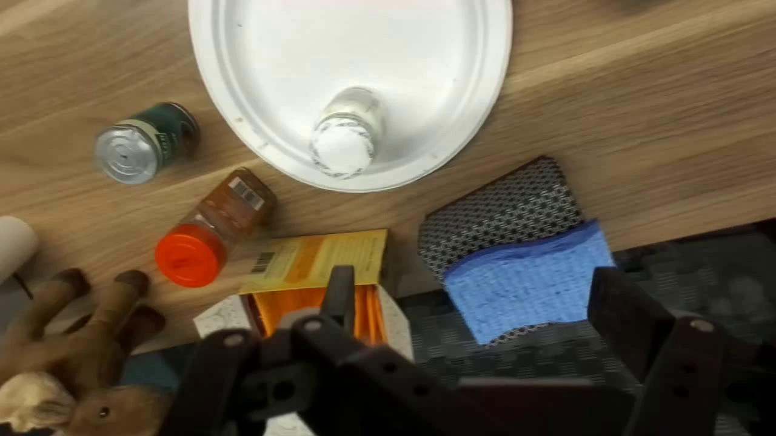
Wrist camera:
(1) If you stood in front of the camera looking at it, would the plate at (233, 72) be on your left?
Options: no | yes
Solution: no
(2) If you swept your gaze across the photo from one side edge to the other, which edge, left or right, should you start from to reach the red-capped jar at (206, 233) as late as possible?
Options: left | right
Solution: right
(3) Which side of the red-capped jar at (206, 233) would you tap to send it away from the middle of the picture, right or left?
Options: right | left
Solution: right
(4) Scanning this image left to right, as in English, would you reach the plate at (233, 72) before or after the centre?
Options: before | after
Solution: before
